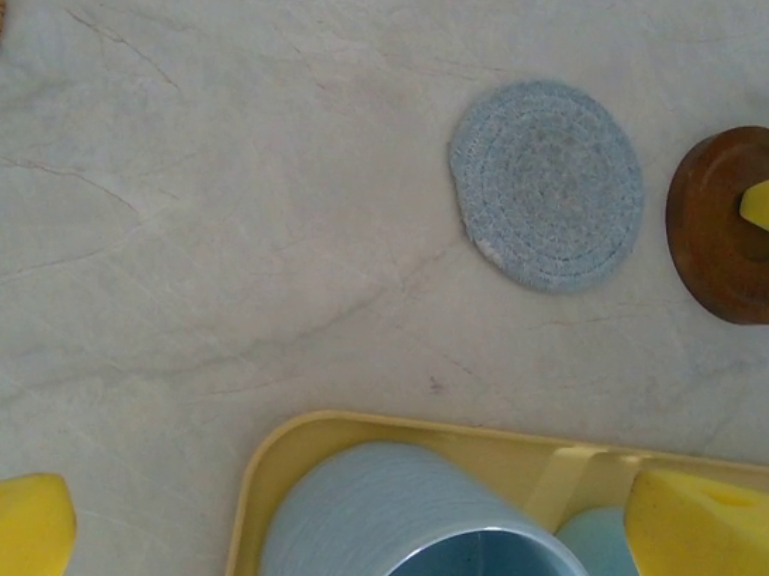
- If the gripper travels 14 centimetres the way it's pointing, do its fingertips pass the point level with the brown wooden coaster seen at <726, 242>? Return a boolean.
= False
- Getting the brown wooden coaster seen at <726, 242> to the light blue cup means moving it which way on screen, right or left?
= left
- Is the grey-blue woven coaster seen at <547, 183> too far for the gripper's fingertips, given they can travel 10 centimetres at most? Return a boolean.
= True
